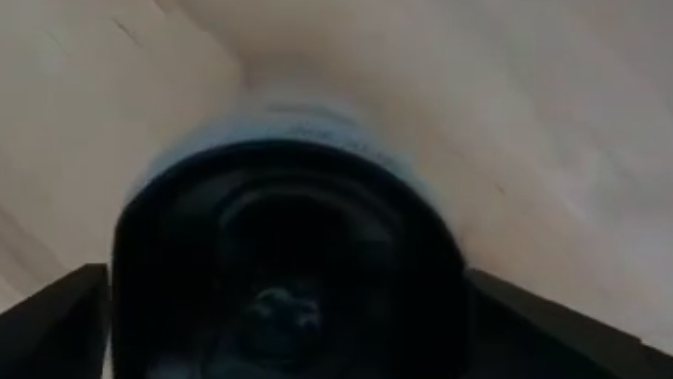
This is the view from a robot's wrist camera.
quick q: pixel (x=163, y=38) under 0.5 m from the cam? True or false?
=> true
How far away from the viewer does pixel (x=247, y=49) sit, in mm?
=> I'd estimate 227 mm.
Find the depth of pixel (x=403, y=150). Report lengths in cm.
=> I'd estimate 23.8 cm.
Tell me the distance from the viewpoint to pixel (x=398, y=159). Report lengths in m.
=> About 0.236 m from the camera.
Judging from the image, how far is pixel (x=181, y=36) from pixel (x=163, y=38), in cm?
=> I'd say 0.7 cm.
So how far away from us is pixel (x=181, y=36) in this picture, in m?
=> Roughly 0.225 m.
